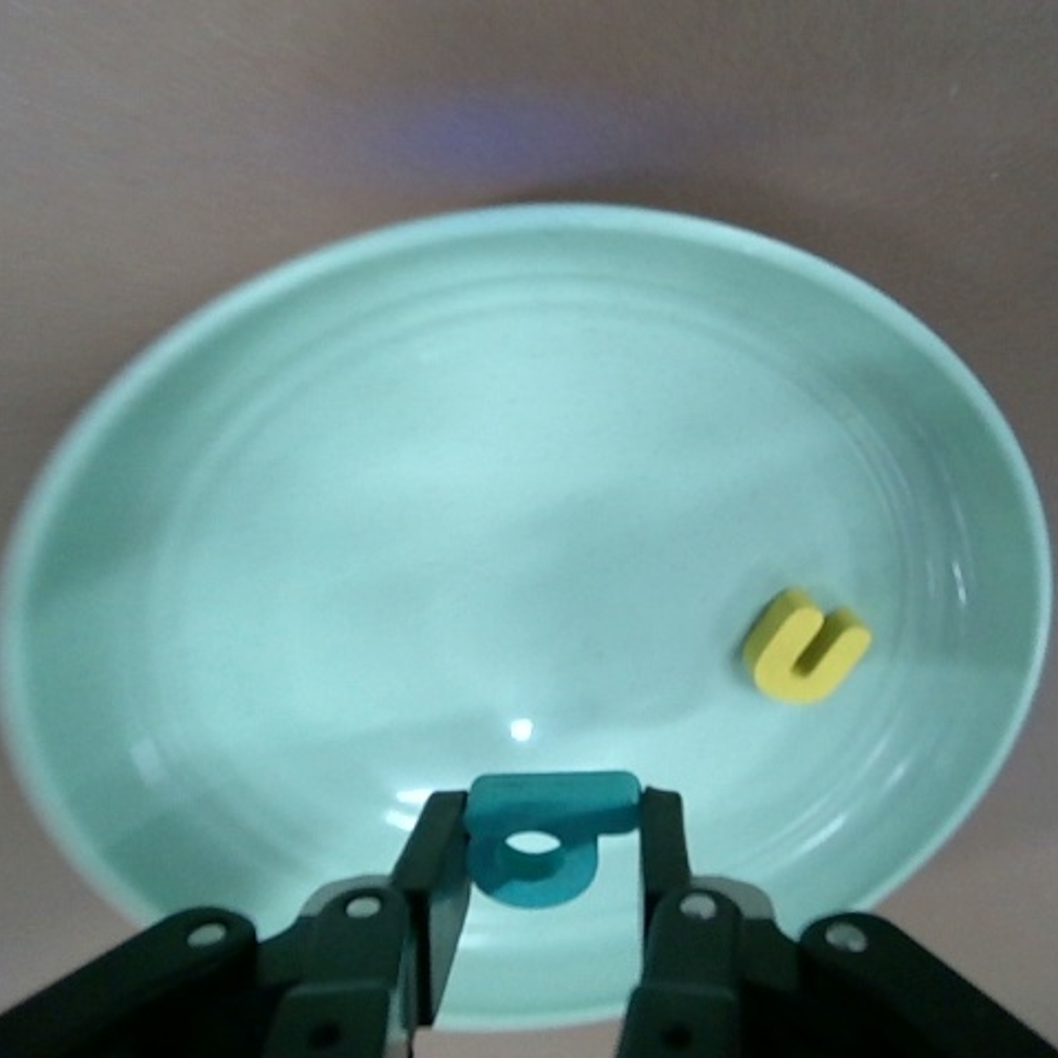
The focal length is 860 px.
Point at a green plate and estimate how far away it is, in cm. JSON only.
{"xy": [234, 552], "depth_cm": 16.1}
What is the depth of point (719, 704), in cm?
19.9
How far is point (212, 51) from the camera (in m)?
0.127
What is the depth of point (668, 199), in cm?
14.6
